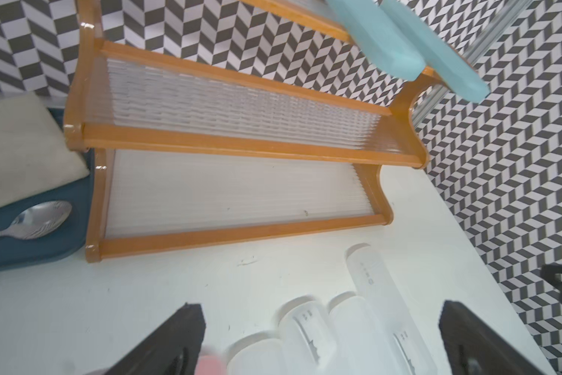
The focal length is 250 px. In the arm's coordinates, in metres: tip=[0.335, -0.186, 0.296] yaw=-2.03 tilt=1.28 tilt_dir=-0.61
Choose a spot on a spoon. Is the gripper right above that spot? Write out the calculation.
Spoon: at (28, 222)
Spot straight below the gripper: below the image
Gap right in the image ≈ -0.219 m
Gap up in the image ≈ 0.123 m
Image right, in the arm's axes = (cos(yaw), sin(yaw)) = (cos(-2.03), sin(-2.03)) = (-0.443, -0.896)
Image up, in the arm's axes = (-sin(yaw), cos(yaw)) = (0.896, -0.443)
Move = gap right · image right + gap up · image up = -0.219 · (-0.443, -0.896) + 0.123 · (0.896, -0.443) = (0.207, 0.142) m
Target = tip + move = (0.335, -0.186) + (0.207, 0.142) = (0.542, -0.044) m
Length of the move = √(0.207² + 0.142²) = 0.251 m
Lined up (within 0.02 m)? 0.251 ≥ 0.02, so no
